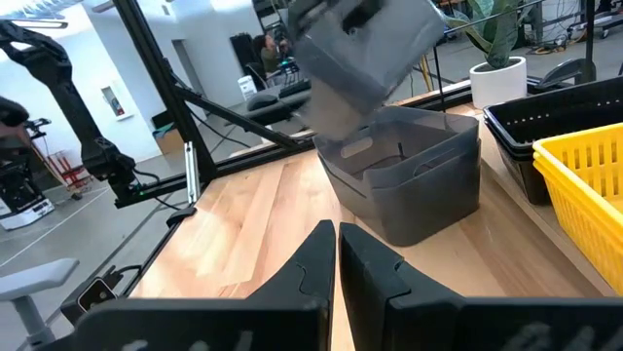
| the yellow basket @ (578, 157) ahead of fingertips along the tool axis (metres) | 0.124 |
| the yellow basket @ (578, 157) left/right of gripper | right |
